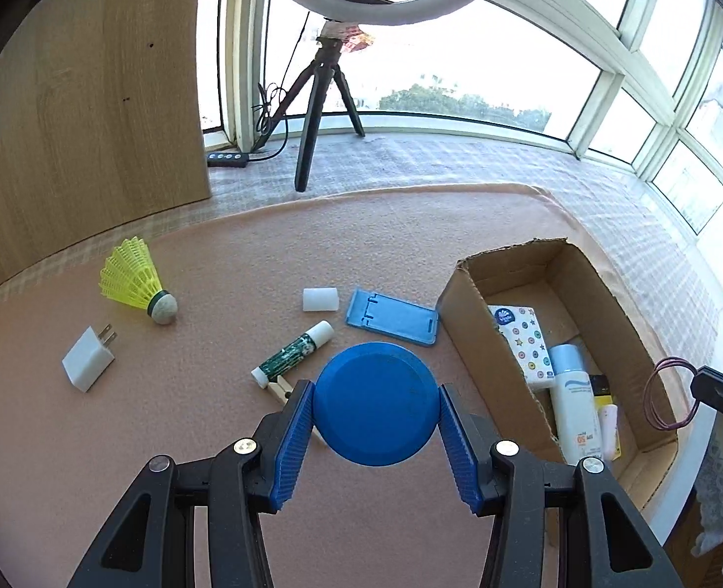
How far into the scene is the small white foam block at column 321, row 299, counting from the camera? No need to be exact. around 25 cm
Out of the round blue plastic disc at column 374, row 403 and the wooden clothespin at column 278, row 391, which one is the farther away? the wooden clothespin
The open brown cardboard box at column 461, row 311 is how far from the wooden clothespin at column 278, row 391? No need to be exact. around 15 cm
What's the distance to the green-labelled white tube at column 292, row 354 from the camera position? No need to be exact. around 21 cm
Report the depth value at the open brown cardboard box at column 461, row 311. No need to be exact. around 23 cm
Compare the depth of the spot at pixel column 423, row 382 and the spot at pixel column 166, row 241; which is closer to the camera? the spot at pixel column 423, row 382
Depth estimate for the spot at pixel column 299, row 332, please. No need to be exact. around 24 cm
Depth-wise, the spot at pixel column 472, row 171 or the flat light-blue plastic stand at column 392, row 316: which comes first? the flat light-blue plastic stand at column 392, row 316
